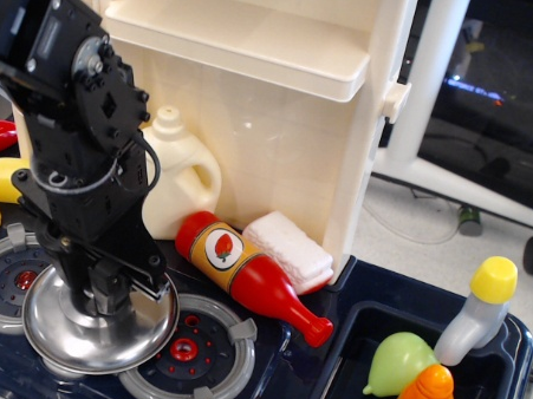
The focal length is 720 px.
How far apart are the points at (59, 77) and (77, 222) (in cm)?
10.2
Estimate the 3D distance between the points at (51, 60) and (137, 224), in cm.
12.8
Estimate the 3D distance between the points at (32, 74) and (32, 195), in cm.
13.6
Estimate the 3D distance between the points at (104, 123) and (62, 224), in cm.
8.5
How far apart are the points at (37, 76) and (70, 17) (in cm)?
2.4
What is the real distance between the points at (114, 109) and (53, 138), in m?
0.03
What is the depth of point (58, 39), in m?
0.25
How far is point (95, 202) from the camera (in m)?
0.34
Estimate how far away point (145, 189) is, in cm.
37.4
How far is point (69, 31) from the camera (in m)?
0.25
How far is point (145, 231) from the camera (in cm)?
36.0
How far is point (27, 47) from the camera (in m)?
0.24
